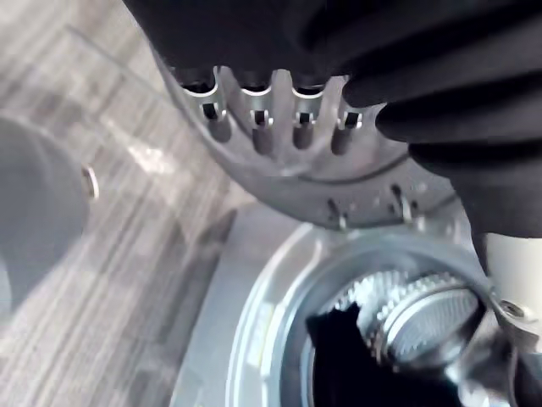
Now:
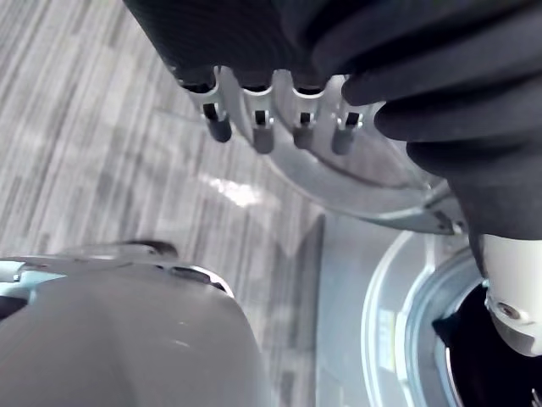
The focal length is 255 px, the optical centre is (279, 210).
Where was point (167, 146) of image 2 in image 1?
[70, 72]
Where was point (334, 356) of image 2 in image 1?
[203, 354]
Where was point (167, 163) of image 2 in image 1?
[64, 90]
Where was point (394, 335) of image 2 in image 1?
[268, 328]
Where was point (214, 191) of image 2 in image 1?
[116, 143]
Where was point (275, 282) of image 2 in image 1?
[161, 265]
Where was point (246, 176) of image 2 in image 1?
[161, 141]
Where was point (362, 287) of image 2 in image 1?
[251, 279]
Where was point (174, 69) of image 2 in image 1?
on the gripper
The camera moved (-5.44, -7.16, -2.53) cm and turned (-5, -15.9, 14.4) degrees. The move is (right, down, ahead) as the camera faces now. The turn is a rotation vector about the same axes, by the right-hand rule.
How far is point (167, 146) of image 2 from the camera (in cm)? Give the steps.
In image 1: (70, 72)
Lens distortion: small
With the camera's turn undone = (70, 72) rotated by (5, 15.9, -14.4) degrees = (138, 111)
Parallax in y = 111 - 146 = -35 px
Pixels from centre = 111 - 210 = -99 px
Depth = (focal length * move down - pixels from centre * move ahead) / parallax = (255 * (-7.16) - (-99) * (-2.53)) / (-35) = (-1825.8 - 250.47) / (-35) = -2076.27 / (-35) = 59.3 cm
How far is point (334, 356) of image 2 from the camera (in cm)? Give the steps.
In image 1: (203, 354)
Lens distortion: small
With the camera's turn undone = (203, 354) rotated by (5, 15.9, -14.4) degrees = (309, 328)
Parallax in y = 328 - 356 = -28 px
Pixels from centre = 328 - 210 = 118 px
Depth = (focal length * move down - pixels from centre * move ahead) / parallax = (255 * (-7.16) - 118 * (-2.53)) / (-28) = (-1825.8 - (-298.54)) / (-28) = -1527.26 / (-28) = 54.5 cm
